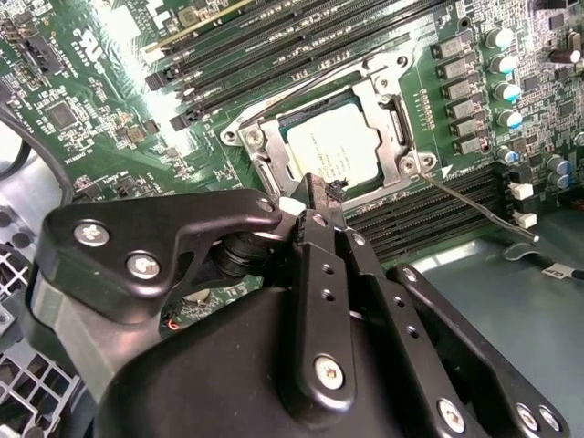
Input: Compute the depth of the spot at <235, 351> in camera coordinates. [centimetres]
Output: 6.6cm.
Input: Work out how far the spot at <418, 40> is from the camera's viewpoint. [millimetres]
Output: 171mm.
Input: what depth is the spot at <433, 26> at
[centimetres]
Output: 16.9cm.
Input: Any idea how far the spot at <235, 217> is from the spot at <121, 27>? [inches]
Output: 5.0in.
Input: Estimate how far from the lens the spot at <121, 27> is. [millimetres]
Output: 166mm.
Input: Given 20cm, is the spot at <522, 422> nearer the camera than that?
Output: Yes.
